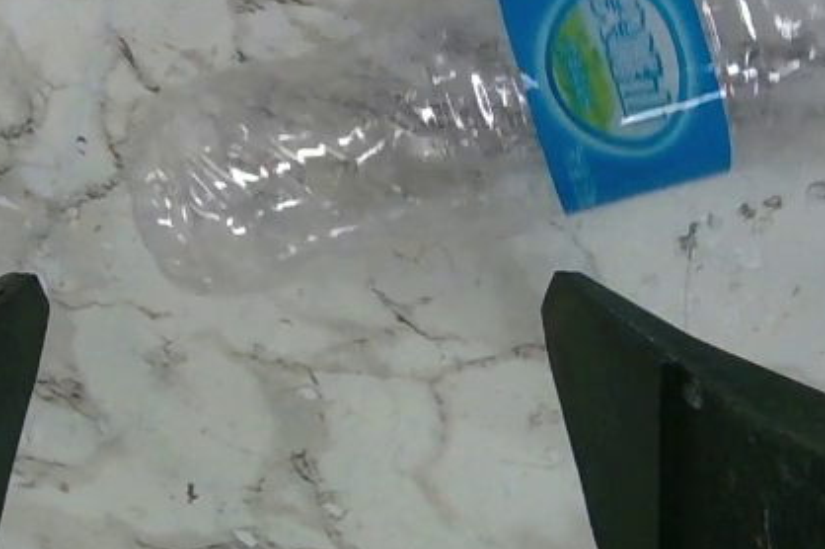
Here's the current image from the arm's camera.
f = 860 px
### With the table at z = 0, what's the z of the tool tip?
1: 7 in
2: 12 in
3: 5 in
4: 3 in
3: 5 in

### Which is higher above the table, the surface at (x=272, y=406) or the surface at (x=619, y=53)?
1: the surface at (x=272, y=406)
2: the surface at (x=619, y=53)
2: the surface at (x=619, y=53)

